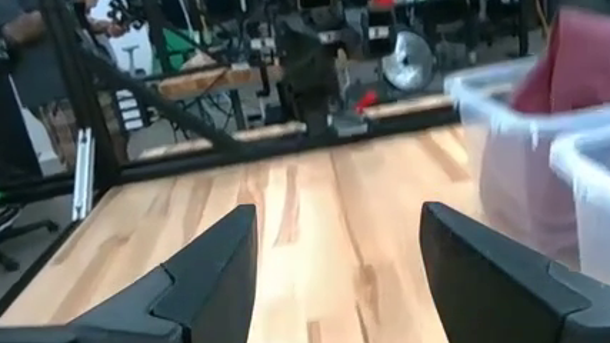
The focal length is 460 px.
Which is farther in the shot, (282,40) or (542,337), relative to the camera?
(282,40)

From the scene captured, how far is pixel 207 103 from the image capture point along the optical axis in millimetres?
1797

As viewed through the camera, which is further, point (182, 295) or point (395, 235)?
point (395, 235)

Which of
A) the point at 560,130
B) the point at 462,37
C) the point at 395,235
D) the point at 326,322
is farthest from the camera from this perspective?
the point at 462,37

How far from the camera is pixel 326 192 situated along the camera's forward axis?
62.5 centimetres

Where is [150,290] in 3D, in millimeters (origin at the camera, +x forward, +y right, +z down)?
(67, -22, 17)

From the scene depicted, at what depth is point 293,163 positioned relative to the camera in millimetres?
740

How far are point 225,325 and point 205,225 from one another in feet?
1.755

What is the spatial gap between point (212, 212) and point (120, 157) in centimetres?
26.8

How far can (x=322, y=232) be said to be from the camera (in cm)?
53.1

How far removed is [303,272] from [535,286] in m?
0.409

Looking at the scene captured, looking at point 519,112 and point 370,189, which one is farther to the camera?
point 370,189

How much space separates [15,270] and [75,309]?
234.6cm

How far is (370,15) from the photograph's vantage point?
0.574 meters

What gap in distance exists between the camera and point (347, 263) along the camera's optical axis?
1.528 ft

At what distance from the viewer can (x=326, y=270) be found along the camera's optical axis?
46.2cm

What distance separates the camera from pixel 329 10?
58.4cm

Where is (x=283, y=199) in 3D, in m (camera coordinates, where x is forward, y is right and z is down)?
(0.629, -0.029, 0.037)

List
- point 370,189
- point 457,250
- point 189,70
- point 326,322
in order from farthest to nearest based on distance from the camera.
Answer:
point 189,70, point 370,189, point 326,322, point 457,250

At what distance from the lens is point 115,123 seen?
79.1cm

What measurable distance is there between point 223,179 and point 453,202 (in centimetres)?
35.7

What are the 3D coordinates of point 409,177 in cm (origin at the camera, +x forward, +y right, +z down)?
(62.3, 13.9, 0.8)

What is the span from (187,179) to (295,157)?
0.179 m
